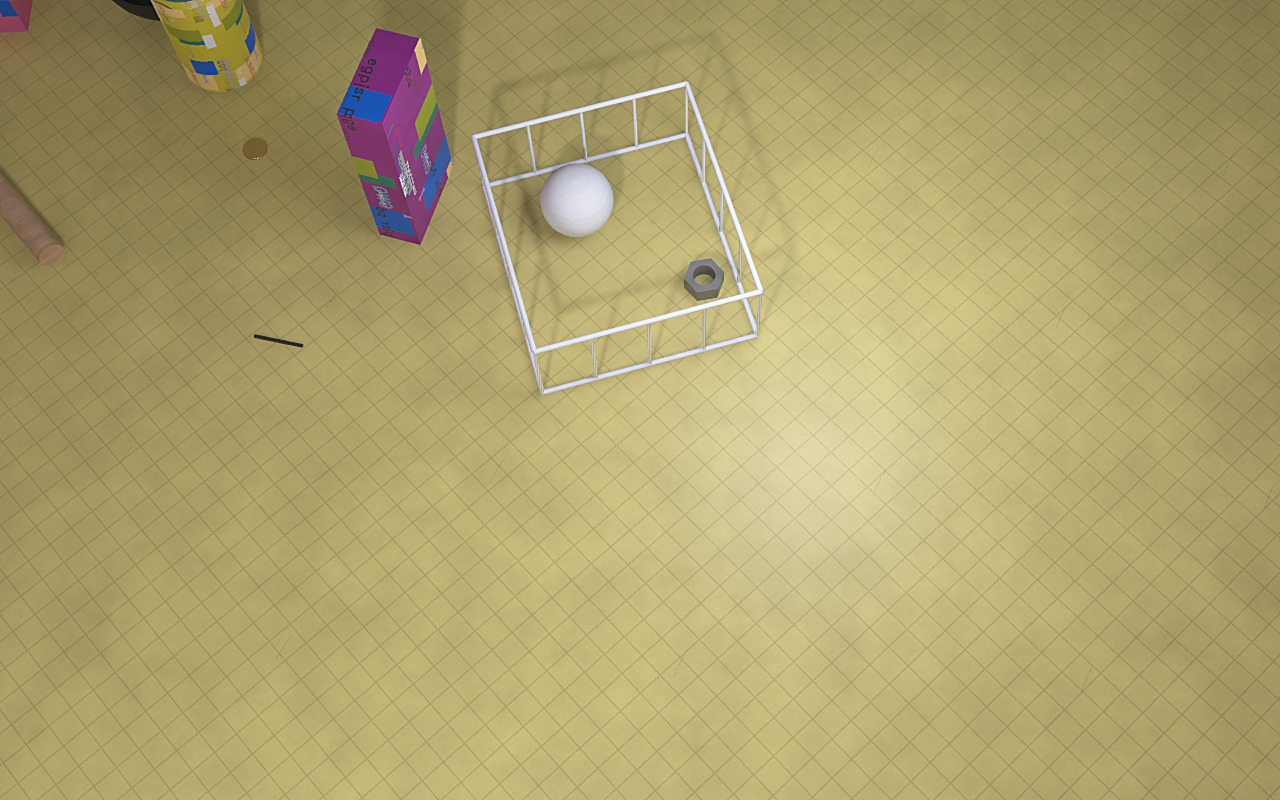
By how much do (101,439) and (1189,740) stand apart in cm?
94.9

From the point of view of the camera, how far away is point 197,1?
1.40 metres

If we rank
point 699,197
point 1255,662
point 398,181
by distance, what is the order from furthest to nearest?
point 699,197, point 398,181, point 1255,662

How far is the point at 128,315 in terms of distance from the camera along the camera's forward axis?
142.3 cm

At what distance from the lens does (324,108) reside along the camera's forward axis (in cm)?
151.0

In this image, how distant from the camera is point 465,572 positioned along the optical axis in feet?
4.30

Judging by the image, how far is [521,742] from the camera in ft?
4.11

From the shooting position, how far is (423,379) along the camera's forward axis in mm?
1387

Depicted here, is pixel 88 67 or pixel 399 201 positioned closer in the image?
pixel 399 201

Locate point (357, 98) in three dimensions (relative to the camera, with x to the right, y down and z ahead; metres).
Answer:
(-0.231, -0.247, 1.277)

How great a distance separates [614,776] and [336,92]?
28.15 inches

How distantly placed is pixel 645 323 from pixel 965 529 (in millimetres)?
321

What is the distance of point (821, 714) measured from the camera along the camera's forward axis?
1254mm

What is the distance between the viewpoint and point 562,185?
4.561 ft

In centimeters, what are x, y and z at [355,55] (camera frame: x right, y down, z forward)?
(-28.0, -33.9, 153.5)

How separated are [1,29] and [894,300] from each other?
92.1cm
